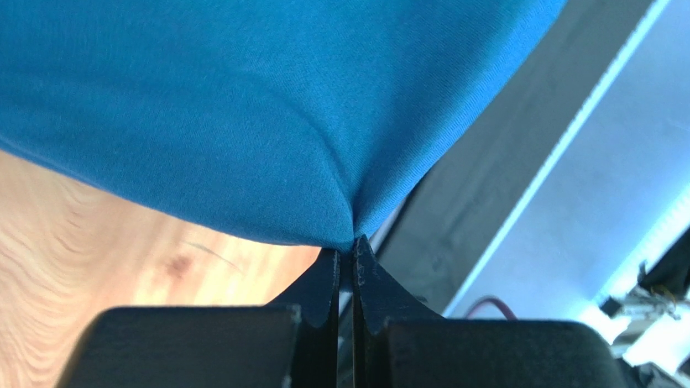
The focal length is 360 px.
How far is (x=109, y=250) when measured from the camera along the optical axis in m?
0.19

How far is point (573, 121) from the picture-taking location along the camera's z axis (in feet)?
0.96

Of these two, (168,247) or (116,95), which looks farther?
(168,247)

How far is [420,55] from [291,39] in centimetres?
5.5

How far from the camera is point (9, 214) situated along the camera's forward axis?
6.32 inches

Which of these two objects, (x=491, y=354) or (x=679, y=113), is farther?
(x=679, y=113)

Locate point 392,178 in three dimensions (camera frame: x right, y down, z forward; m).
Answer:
(0.018, -0.006, 0.136)

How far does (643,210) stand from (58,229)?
1.954 feet

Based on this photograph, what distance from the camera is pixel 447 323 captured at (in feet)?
0.11

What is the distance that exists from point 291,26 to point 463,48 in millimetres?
71

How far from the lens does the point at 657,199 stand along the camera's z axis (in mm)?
455

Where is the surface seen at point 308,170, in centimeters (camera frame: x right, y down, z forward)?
(-1.5, -0.9, 14.3)

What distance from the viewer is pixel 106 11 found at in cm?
13.5

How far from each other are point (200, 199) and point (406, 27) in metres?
0.11

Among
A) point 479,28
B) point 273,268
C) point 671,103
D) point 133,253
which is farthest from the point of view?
point 671,103

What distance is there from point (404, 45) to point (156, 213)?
0.489ft

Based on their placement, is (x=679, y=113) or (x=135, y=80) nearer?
(x=135, y=80)

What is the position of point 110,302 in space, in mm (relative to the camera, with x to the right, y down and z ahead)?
(-134, 62, 205)

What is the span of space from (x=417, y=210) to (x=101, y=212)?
0.20m

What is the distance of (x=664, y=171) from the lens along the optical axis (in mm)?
419

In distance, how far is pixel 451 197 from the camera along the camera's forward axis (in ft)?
0.92

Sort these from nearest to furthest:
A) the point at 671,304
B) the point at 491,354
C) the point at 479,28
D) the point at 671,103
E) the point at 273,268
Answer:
the point at 491,354
the point at 479,28
the point at 273,268
the point at 671,103
the point at 671,304

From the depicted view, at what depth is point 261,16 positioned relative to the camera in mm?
149
